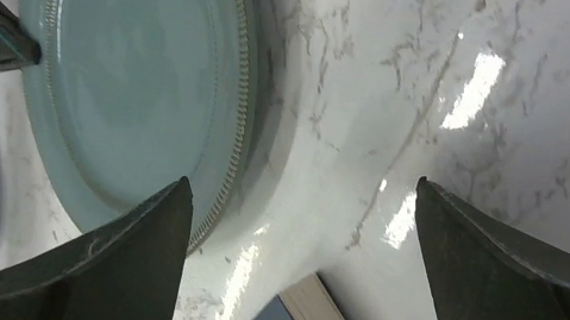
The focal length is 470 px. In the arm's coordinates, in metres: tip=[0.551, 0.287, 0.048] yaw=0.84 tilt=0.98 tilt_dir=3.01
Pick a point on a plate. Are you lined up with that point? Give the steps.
Plate: at (133, 43)
Going straight down, the gripper lands at: (357, 176)
Error right in the image ≈ -0.137 m
Error up in the image ≈ 0.055 m
Image right, in the arm's axes = (cos(yaw), sin(yaw)) = (cos(0.84), sin(0.84)) = (0.667, 0.745)
Image up, in the arm's axes = (-sin(yaw), cos(yaw)) = (-0.745, 0.667)
Move = error right × image right + error up × image up = -0.137 × (0.667, 0.745) + 0.055 × (-0.745, 0.667) = (-0.132, -0.065) m
New position = tip + move = (0.551, 0.287) + (-0.132, -0.065) = (0.419, 0.222) m
Length of the move = √((-0.132)² + (-0.065)²) = 0.147 m
Lined up (within 0.02 m)? 0.147 ≥ 0.02, so no
